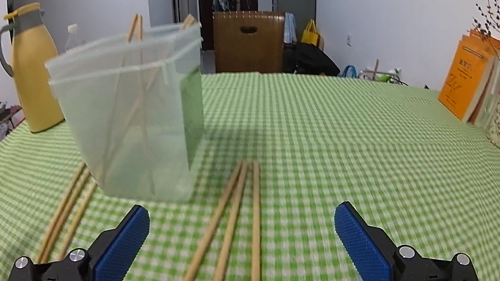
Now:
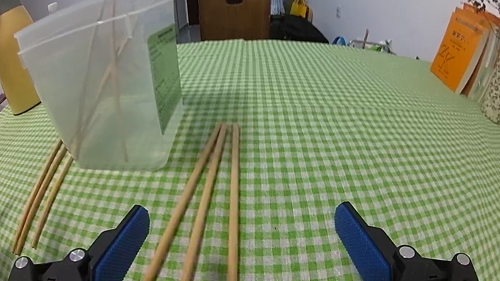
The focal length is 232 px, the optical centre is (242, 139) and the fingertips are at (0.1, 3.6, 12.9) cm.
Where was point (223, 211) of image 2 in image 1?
[246, 244]
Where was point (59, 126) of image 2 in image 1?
[85, 154]
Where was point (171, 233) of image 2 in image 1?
[198, 262]
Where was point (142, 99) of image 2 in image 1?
[167, 131]
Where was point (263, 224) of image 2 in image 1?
[282, 255]
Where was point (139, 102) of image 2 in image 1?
[165, 134]
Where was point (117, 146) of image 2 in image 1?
[144, 177]
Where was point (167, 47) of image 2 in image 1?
[194, 87]
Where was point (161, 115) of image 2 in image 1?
[188, 153]
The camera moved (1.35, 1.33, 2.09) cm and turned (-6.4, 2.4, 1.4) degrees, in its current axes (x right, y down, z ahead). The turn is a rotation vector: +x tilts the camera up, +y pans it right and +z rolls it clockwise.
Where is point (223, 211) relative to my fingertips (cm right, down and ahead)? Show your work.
Match in image 1: (246, 244)
Lens distortion: too large to triangulate
Depth: about 19.4 cm
Right of the camera: about -1.6 cm
Down from the camera: about 6.3 cm
Offset = (right, down, depth) - fingertips = (-1.6, 6.3, 19.4) - (0.1, 3.6, 12.9) = (-1.7, 2.7, 6.5) cm
Would the fingertips close on that exact spot? no
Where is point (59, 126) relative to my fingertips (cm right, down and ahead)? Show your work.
Match in image 1: (85, 154)
Lens distortion: too large to triangulate
Depth: about 19.5 cm
Right of the camera: about -20.1 cm
Down from the camera: about -1.4 cm
Offset = (right, down, depth) - fingertips = (-20.1, -1.4, 19.5) - (0.1, 3.6, 12.9) = (-20.2, -5.0, 6.6) cm
Would the fingertips close on that exact spot? no
